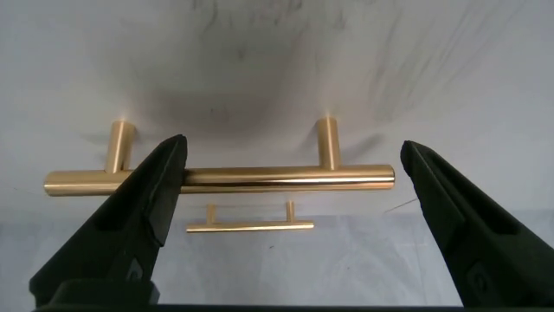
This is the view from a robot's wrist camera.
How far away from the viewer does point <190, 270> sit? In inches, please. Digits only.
19.5
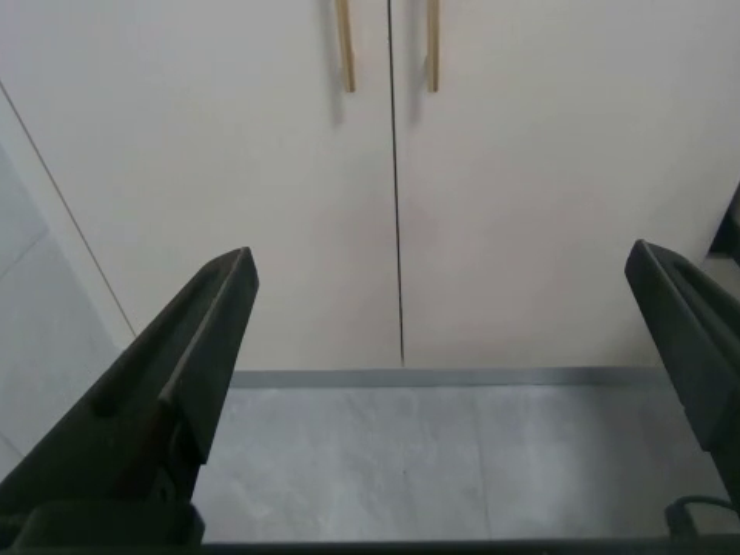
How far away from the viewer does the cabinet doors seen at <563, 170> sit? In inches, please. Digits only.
22.3
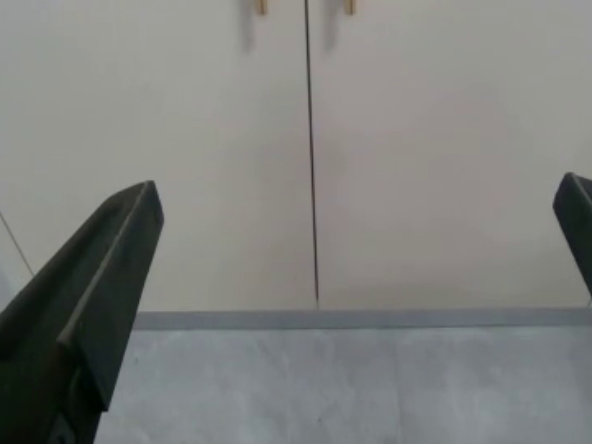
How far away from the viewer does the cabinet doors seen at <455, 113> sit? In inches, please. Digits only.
23.0
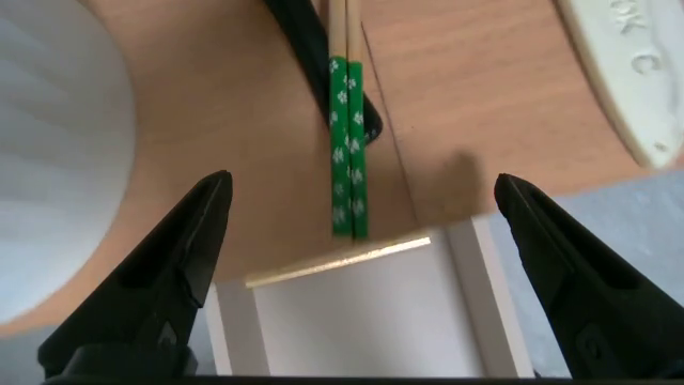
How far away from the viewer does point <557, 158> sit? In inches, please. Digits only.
6.8
